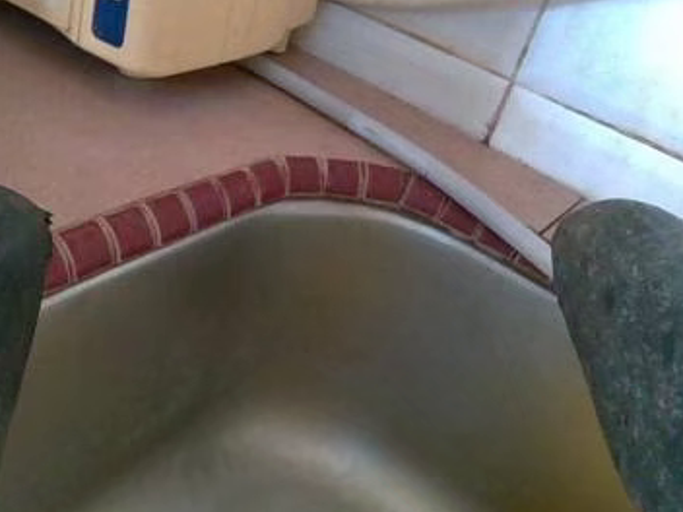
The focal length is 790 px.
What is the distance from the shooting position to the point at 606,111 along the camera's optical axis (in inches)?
15.22

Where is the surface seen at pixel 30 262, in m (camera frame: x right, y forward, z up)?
(-0.035, 0.085, -0.001)

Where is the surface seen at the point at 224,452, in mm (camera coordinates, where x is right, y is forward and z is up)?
(-55, 361, -90)

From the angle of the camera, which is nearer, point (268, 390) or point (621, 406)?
point (621, 406)

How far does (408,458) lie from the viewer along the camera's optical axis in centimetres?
37.4

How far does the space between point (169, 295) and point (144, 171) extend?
0.165 feet

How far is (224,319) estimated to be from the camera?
340 millimetres

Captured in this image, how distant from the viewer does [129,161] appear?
30.2cm

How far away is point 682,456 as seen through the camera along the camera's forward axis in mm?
78

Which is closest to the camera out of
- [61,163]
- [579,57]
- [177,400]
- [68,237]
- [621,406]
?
[621,406]

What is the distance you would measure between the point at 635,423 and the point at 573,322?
0.059ft

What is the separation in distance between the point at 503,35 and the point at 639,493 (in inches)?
13.64

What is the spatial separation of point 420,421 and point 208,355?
0.335 feet

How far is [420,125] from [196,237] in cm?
16.7

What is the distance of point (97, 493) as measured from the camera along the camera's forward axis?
323 millimetres

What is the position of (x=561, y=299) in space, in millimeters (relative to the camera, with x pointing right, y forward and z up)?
(28, 104, -5)

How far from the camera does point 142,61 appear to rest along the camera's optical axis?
1.034 feet

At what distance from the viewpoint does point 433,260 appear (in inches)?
13.57

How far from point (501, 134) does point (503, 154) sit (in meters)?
0.010

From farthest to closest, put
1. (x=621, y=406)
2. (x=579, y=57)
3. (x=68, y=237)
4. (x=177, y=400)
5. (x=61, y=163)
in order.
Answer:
(x=579, y=57) > (x=177, y=400) > (x=61, y=163) > (x=68, y=237) > (x=621, y=406)

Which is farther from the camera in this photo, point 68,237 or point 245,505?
point 245,505

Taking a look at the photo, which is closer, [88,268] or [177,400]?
[88,268]

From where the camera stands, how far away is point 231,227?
31.3cm
